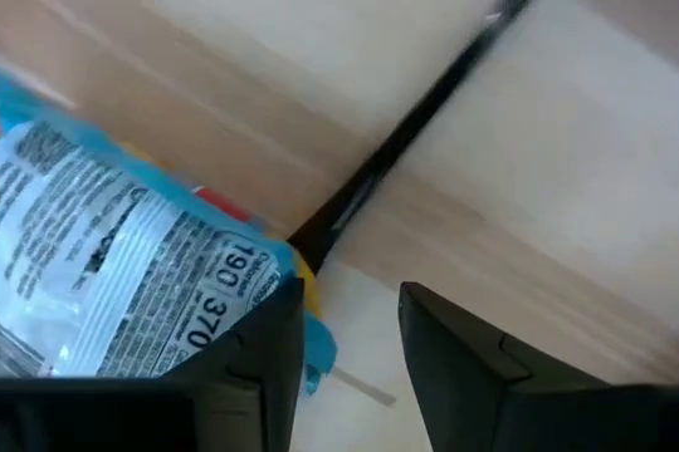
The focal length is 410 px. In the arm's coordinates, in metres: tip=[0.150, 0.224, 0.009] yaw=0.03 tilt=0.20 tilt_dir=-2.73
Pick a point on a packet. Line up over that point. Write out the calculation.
Packet: at (103, 276)
Spot straight below the gripper: (362, 255)
Gap right in the picture: about -0.061 m
Gap up in the picture: about 0.009 m (as if seen from straight overhead; perspective puts the point's pixel below the landing spot)
Picture right, in the arm's axes = (cos(yaw), sin(yaw)) = (cos(0.03), sin(0.03)) = (1.000, 0.030)
Picture up, in the arm's axes = (-sin(yaw), cos(yaw)) = (-0.030, 1.000)
Move = gap right * picture right + gap up * picture up = -0.061 * (1.000, 0.030) + 0.009 * (-0.030, 1.000) = (-0.061, 0.007) m
Goal = tip + move = (0.150, 0.224) + (-0.061, 0.007) = (0.089, 0.231) m
Length of the move = sqrt((-0.061)^2 + 0.007^2) = 0.061 m
Lined up to begin with (within 0.02 m)? 0.061 >= 0.02, so no
